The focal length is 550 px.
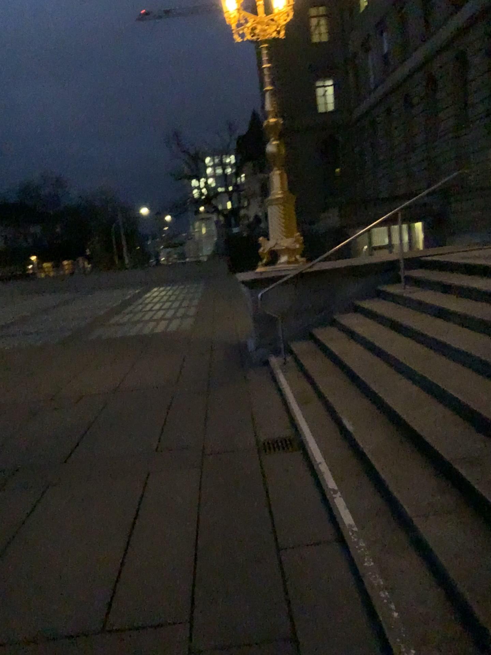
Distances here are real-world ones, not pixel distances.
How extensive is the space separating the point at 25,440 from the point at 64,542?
1.88m

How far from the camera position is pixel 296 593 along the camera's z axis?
8.10 feet

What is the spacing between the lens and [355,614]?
7.51 ft

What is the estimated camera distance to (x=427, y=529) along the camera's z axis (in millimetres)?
2436

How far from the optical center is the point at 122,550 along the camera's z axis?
9.66ft

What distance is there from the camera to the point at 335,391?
15.3 ft

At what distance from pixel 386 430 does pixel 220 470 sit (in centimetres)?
118

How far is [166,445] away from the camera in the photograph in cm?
437

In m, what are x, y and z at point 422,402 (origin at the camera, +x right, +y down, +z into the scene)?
(1.17, 0.54, 3.59)

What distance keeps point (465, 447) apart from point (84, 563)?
209 cm

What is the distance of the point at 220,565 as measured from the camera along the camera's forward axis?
2740mm

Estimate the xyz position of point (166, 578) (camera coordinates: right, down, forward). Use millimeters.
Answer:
(-383, 1263, 2672)

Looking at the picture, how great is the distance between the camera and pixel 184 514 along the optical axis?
10.7 feet

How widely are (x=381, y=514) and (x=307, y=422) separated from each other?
5.09 ft

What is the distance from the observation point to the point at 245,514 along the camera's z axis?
321 centimetres

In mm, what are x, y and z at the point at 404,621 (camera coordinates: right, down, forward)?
(605, 1141, 2066)
